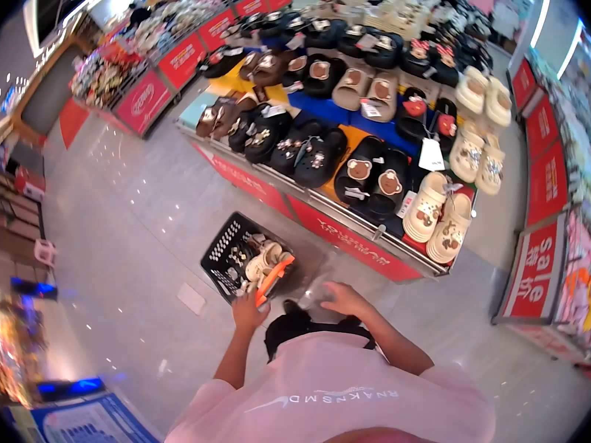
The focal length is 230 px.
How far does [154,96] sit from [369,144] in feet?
9.509

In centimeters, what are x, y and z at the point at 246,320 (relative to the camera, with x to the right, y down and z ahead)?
(-14.2, 28.5, 59.8)

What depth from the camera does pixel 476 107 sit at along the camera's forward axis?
19.07 inches

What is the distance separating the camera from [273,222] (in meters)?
1.844

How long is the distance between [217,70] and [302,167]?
0.668 meters

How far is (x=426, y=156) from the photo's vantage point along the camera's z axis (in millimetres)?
601

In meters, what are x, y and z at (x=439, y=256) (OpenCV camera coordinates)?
(0.452, 0.111, 0.605)

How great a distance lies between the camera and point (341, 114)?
794mm

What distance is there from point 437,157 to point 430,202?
15.1 centimetres

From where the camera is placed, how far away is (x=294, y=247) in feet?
5.694

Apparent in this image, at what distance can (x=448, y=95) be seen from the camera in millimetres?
618

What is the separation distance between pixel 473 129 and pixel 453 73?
0.211m

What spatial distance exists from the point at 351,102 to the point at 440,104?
1.179 ft

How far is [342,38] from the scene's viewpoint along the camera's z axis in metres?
0.606

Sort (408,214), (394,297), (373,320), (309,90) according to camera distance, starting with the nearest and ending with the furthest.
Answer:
(373,320)
(408,214)
(309,90)
(394,297)

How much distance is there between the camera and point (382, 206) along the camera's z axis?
2.226 feet

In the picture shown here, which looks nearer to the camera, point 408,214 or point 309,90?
point 408,214

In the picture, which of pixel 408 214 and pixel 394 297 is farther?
pixel 394 297

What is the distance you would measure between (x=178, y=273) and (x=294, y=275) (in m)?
0.980

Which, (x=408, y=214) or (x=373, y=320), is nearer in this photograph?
(x=373, y=320)

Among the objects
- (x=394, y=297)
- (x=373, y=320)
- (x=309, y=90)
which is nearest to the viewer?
(x=373, y=320)

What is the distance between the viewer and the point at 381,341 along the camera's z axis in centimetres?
42.9

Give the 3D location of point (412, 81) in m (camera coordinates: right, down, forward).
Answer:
(0.469, -0.558, 0.690)
